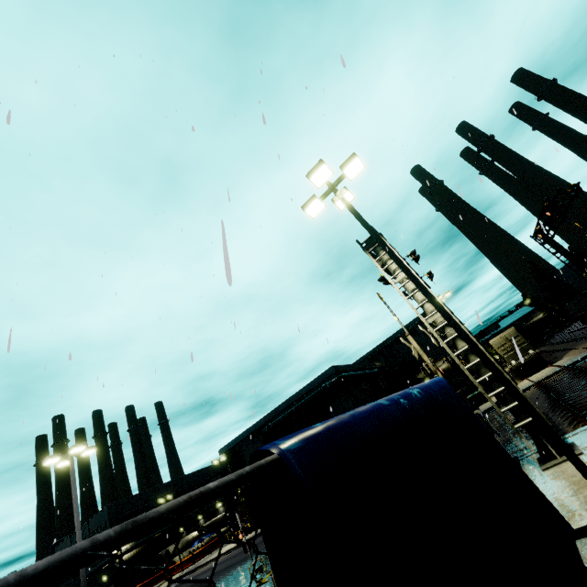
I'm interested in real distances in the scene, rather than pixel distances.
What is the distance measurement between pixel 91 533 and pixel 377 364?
64170 mm

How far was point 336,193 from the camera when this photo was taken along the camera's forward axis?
981 cm

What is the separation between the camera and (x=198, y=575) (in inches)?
1188

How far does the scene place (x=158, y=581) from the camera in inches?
1797

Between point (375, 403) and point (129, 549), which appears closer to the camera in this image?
point (375, 403)

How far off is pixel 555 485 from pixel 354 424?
28.6 ft

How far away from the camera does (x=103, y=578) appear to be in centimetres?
5256

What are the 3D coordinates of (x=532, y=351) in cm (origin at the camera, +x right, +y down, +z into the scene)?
(2157, 526, 2650)

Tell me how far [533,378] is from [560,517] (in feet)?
88.7

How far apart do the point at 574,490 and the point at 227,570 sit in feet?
88.6

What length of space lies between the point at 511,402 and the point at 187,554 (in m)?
60.7

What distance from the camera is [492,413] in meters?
21.5

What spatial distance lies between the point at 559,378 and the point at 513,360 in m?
8.82

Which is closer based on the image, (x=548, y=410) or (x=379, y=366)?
(x=548, y=410)

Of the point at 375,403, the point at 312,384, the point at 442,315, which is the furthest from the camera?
the point at 312,384

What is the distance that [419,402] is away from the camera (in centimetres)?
249

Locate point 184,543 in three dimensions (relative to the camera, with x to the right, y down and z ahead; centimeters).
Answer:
(-1840, 4231, 4969)

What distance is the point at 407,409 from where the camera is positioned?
2.15 m

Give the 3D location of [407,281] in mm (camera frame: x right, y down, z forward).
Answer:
(4100, -445, 10539)

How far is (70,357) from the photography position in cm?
332

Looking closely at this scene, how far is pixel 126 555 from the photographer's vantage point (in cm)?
5291

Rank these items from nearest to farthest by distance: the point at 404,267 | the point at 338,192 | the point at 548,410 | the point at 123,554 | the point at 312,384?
the point at 404,267, the point at 338,192, the point at 548,410, the point at 312,384, the point at 123,554

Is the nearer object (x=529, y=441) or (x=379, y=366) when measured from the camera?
(x=529, y=441)
